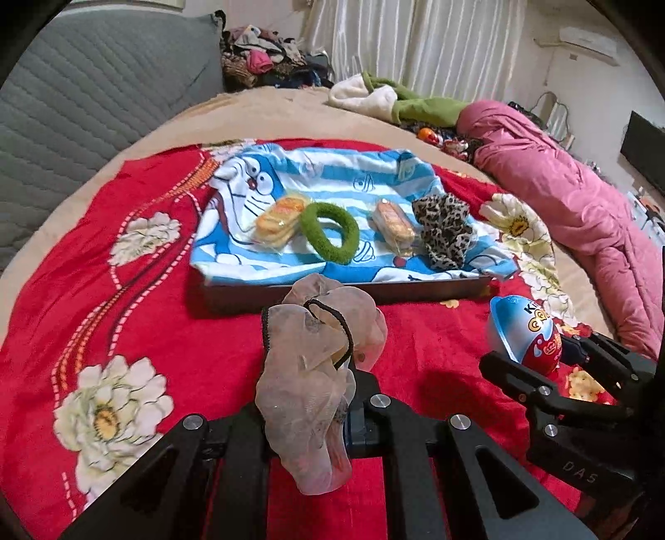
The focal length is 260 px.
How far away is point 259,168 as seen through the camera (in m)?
0.330

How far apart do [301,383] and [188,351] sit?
15.4cm

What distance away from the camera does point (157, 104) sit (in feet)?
2.014

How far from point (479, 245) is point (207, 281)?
0.943 ft

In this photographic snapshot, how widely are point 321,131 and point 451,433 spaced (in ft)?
2.314

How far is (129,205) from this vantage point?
10.79 inches

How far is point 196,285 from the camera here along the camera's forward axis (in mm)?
226

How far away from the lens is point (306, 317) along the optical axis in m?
0.085

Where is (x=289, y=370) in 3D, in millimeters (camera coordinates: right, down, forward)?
(-12, 26, 73)

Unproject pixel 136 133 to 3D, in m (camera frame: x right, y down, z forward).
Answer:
(-0.629, -0.496, 0.551)

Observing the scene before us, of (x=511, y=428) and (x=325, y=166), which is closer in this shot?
(x=511, y=428)

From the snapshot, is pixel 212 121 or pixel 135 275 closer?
pixel 135 275

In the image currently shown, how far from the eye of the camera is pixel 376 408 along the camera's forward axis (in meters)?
0.077

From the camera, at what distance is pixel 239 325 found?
0.208 m

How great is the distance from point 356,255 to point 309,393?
22.9cm

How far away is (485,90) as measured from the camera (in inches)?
71.11

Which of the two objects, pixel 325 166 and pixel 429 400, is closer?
pixel 429 400

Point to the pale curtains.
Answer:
(416, 46)

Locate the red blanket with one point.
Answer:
[187, 332]
